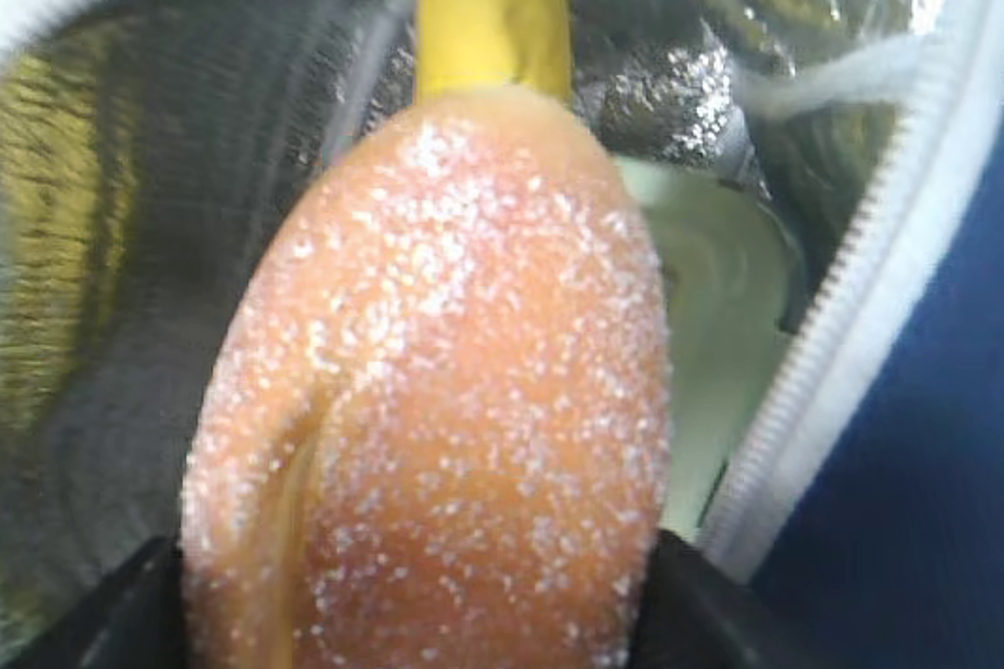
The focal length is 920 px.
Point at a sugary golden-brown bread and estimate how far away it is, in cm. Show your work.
Pixel: (434, 475)
Edge pixels: (203, 410), (658, 522)
Span in the image = sqrt((658 - 203)^2 + (522 - 410)^2) = 469 px
Physical span: about 5.3 cm
Depth = focal length * physical span / span in the image = 920 * 5.3 / 469 = 10.4 cm
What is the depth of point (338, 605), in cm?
9.7
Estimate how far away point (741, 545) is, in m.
0.118
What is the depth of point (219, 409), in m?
0.099
